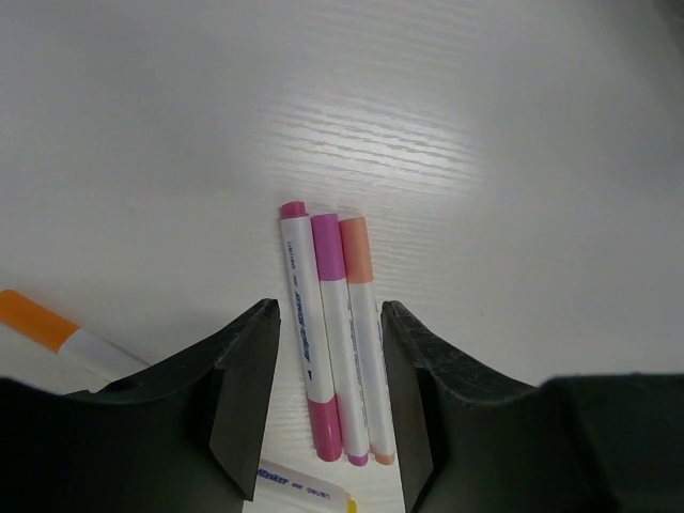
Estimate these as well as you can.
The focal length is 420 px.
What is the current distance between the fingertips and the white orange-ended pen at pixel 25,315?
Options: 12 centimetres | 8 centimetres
12 centimetres
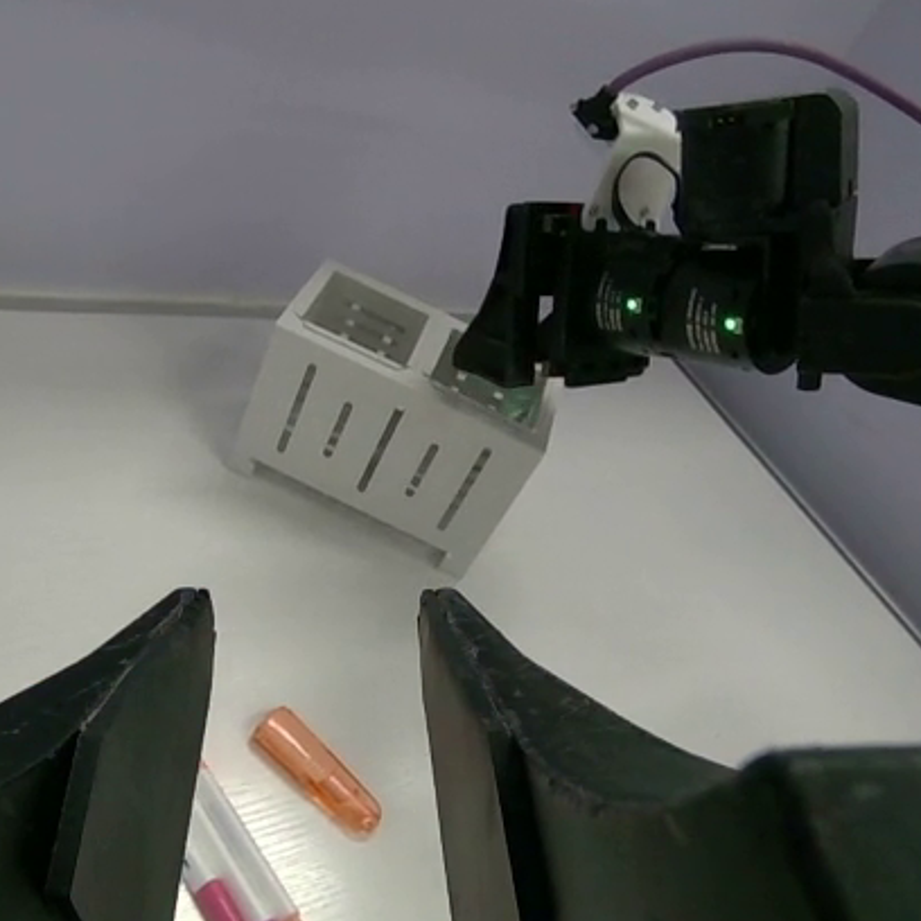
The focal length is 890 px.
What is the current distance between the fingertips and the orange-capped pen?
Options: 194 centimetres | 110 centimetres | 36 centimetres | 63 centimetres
36 centimetres
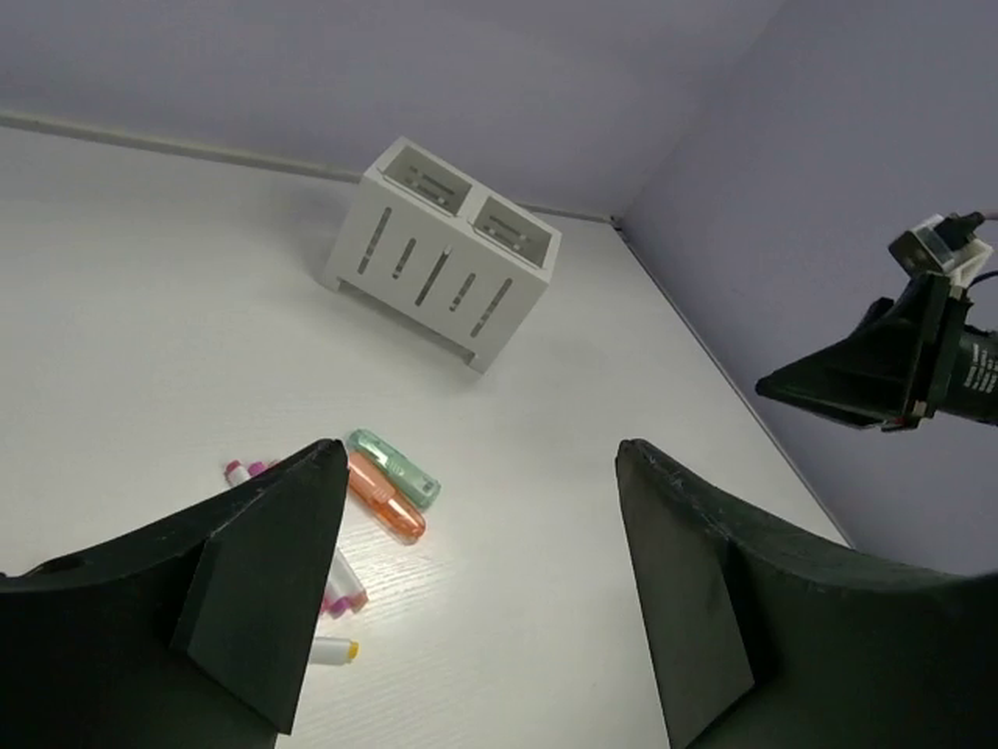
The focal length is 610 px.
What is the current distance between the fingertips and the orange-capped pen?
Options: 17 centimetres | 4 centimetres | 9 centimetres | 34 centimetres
34 centimetres
